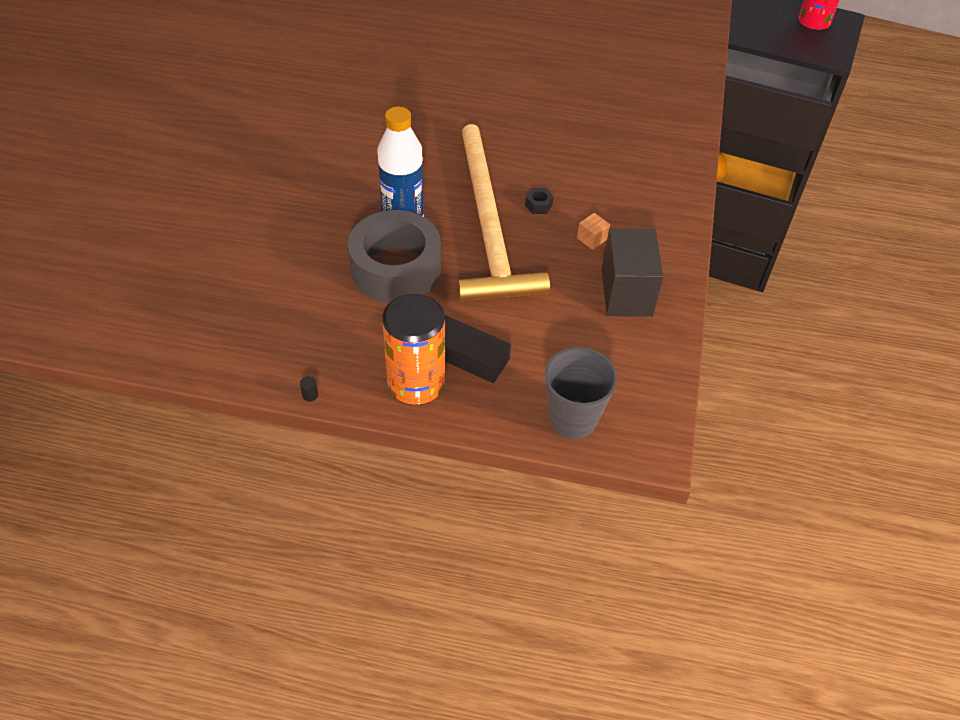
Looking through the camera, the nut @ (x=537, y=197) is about 129 centimeters away.
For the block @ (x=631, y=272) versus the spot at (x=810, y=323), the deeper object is the spot at (x=810, y=323).
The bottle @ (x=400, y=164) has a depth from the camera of 116 centimeters.
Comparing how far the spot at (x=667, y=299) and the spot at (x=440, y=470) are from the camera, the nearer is the spot at (x=667, y=299).
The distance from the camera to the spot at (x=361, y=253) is 116 centimeters.
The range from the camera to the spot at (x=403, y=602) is 184 centimeters.
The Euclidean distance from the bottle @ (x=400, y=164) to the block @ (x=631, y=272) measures 30 centimeters.
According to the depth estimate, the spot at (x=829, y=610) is 186 centimeters from the camera.
